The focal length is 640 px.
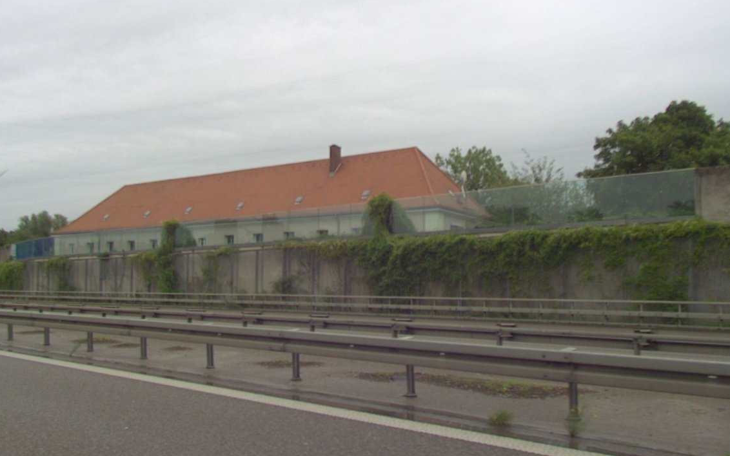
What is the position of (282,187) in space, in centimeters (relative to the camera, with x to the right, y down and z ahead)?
(-702, -332, 5471)

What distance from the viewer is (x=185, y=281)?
4563 cm

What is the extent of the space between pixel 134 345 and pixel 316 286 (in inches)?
954

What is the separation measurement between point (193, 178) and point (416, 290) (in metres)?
37.5

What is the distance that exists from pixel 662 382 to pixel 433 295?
26950 mm

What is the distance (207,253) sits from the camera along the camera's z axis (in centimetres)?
4397

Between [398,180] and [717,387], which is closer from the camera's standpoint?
[717,387]

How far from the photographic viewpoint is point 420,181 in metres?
46.8

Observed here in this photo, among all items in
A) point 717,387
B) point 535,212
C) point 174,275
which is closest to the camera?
point 717,387

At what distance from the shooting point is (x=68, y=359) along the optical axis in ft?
37.9

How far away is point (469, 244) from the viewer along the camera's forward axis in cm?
3076

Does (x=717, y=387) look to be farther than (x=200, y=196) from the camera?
No

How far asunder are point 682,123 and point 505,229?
12.9 metres

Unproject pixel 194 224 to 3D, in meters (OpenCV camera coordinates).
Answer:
(-14.95, -0.31, 55.68)

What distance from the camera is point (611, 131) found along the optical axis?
124 ft

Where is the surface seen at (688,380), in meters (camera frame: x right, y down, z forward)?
(2.72, 1.26, 5.48)

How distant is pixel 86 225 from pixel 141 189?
662cm

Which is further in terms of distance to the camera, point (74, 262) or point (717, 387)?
point (74, 262)

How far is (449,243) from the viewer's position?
31329 mm

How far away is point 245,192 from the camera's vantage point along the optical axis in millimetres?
56746

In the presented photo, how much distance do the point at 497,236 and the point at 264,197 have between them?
28.4 metres

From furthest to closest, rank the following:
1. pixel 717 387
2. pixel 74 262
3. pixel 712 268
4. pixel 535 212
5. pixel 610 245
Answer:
pixel 74 262, pixel 535 212, pixel 610 245, pixel 712 268, pixel 717 387

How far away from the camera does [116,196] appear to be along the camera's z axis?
225 feet
